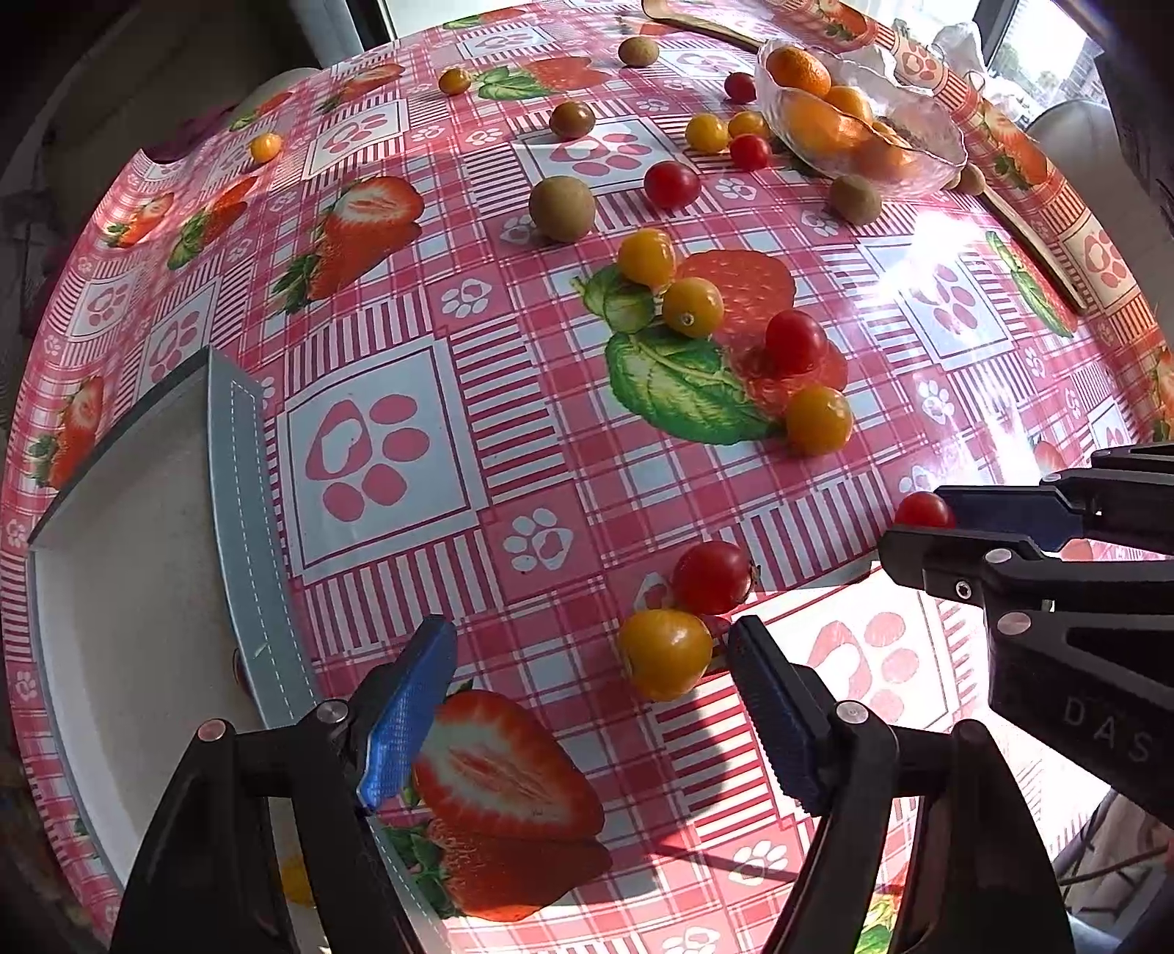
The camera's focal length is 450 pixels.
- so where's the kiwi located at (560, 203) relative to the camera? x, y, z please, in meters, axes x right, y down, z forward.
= (-0.011, -0.107, 0.137)
